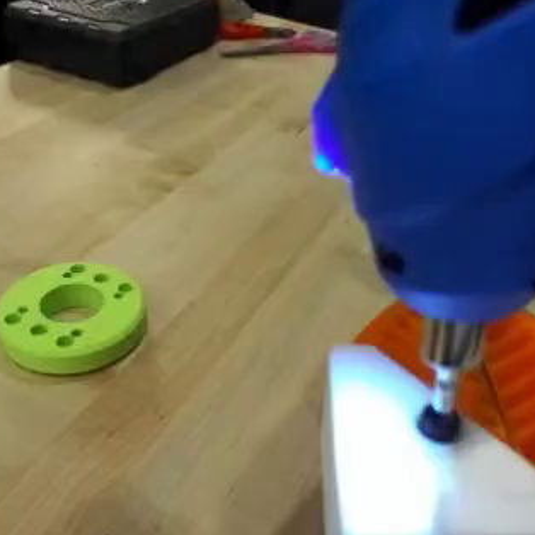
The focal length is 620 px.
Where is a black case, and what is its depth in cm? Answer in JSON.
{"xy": [108, 34], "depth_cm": 67.2}
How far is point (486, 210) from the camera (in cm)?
11.5
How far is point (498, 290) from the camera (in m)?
0.125
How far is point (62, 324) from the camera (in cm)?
36.8
